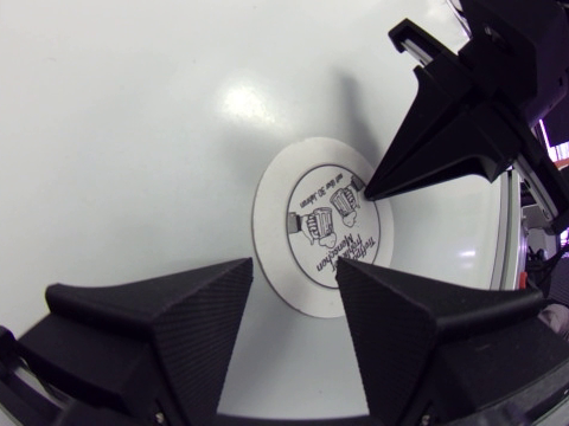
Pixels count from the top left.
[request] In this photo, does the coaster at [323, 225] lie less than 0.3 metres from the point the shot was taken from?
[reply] Yes.
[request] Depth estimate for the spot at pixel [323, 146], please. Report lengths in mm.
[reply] 150 millimetres.
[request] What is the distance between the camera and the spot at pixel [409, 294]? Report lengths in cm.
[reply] 6.8 centimetres.
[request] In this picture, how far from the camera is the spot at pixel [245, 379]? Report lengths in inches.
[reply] 4.3 inches.
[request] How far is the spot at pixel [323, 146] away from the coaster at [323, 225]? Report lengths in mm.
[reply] 45 millimetres.
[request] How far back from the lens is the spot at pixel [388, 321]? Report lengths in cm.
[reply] 7.5 centimetres.
